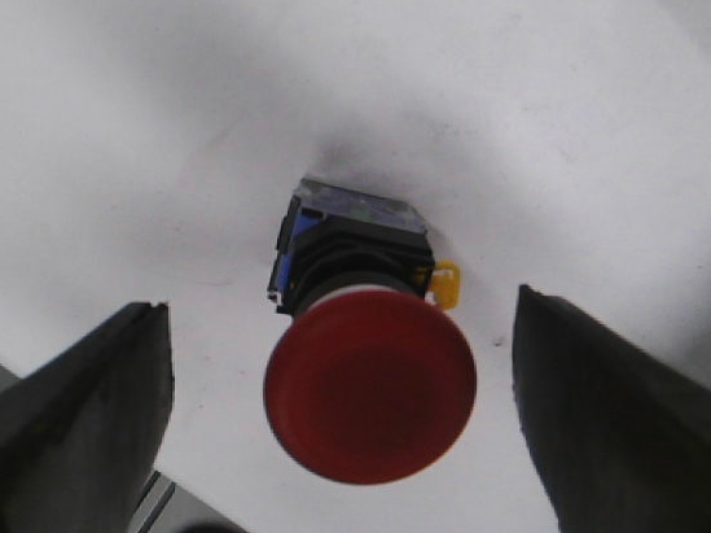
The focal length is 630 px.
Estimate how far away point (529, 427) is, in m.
0.115
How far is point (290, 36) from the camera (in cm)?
16.8
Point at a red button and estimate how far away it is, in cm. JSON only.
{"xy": [371, 374], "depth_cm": 11.2}
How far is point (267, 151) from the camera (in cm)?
17.7
